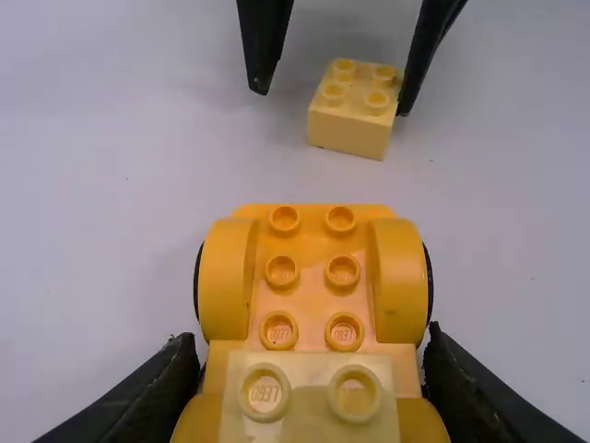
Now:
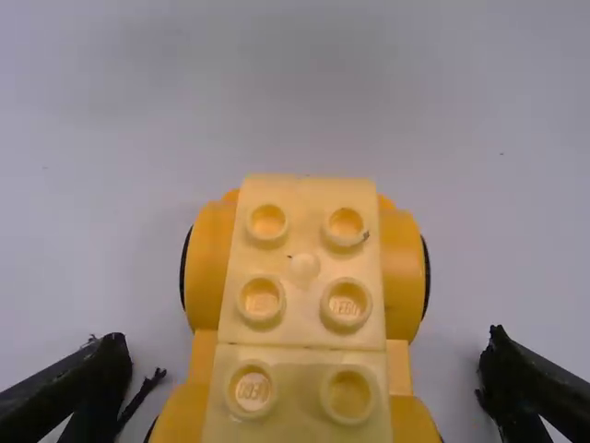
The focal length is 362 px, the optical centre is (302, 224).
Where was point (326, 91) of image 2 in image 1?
[263, 117]
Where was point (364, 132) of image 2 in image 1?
[301, 151]
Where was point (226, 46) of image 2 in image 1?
[166, 85]
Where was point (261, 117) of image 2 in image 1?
[201, 149]
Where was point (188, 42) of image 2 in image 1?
[129, 86]
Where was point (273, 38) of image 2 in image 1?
[211, 72]
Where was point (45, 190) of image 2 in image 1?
out of view
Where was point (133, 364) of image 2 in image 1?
on the gripper
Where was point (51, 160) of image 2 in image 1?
out of view
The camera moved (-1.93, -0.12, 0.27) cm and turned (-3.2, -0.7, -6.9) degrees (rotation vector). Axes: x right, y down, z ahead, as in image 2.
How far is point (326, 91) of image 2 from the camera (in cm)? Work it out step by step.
In image 1: (263, 117)
Lens distortion: small
Without the rotation = (263, 117) rotated by (3.2, 0.7, 6.9) degrees = (281, 91)
Parallax in x = 281 − 326 = -45 px
Pixels from centre = 281 − 302 = -21 px
Depth = (focal length × move right − pixels from centre × move ahead) ÷ parallax = (362 × (-1.93) − (-21) × 0.27) ÷ (-45) = (-698.66 − (-5.67)) ÷ (-45) = -692.99 ÷ (-45) = 15.4 cm
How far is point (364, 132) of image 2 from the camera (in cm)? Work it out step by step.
In image 1: (301, 151)
Lens distortion: small
Without the rotation = (301, 151) rotated by (3.2, 0.7, 6.9) degrees = (316, 130)
Parallax in x = 316 − 364 = -48 px
Pixels from centre = 316 − 302 = 14 px
Depth = (focal length × move right − pixels from centre × move ahead) ÷ parallax = (362 × (-1.93) − 14 × 0.27) ÷ (-48) = (-698.66 − 3.78) ÷ (-48) = -702.44 ÷ (-48) = 14.6 cm
